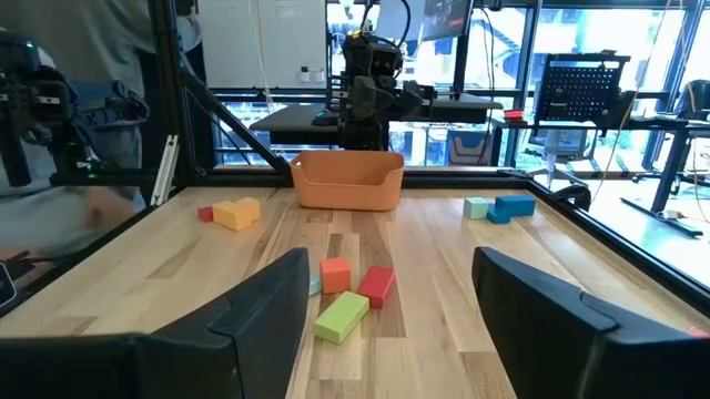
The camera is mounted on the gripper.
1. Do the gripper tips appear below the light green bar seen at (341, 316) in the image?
No.
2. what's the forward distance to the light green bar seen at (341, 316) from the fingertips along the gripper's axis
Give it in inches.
7.5 in.
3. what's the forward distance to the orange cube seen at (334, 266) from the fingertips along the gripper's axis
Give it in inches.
10.2 in.
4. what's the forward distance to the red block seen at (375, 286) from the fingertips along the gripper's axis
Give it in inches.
9.6 in.
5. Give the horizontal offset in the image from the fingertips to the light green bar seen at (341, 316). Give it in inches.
Just about 1.2 in to the left.
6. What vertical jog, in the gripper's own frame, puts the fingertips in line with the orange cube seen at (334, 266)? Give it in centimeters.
Go 15.6 cm down.
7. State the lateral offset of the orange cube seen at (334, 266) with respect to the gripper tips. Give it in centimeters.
Just about 4.2 cm to the left.
